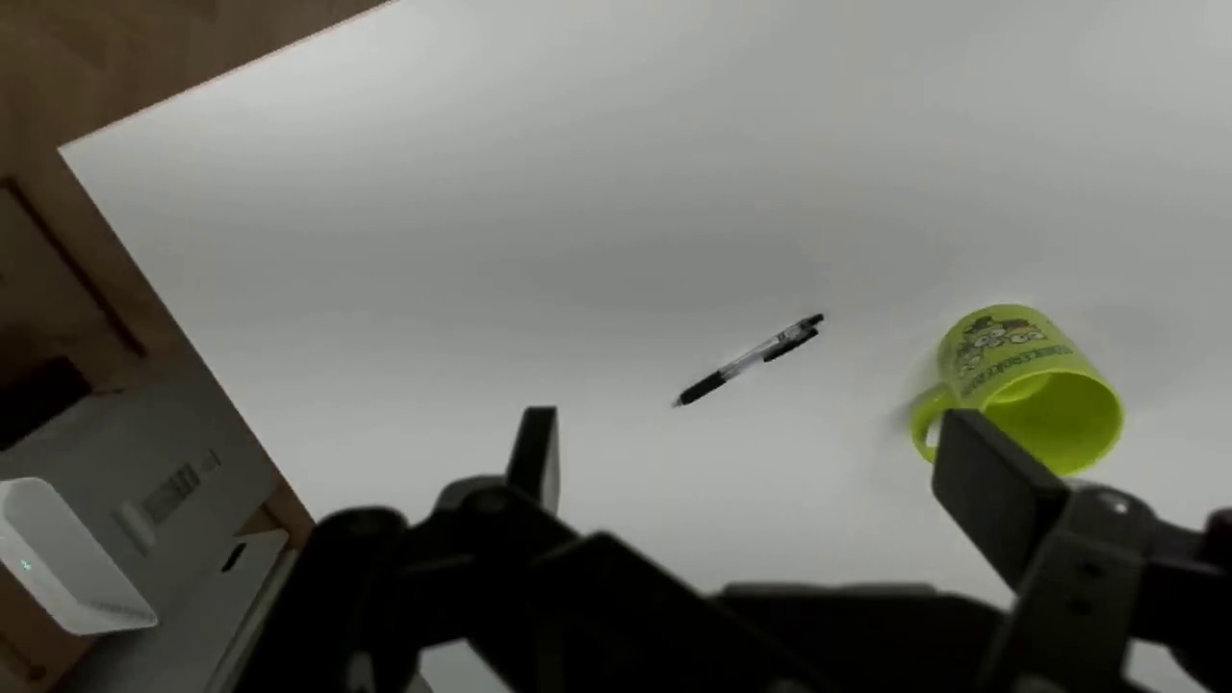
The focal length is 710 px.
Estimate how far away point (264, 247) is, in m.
0.56
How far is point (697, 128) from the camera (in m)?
0.47
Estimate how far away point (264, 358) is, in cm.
61.7
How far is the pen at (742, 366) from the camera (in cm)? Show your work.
Physical size ≈ 13.6 cm
Edges: (676, 406), (823, 319)
Apparent size = √((823 − 676)² + (406 − 319)²) = 171 px
Depth = focal length × physical size / apparent size = 710 × 13.6 / 171 = 56.5 cm
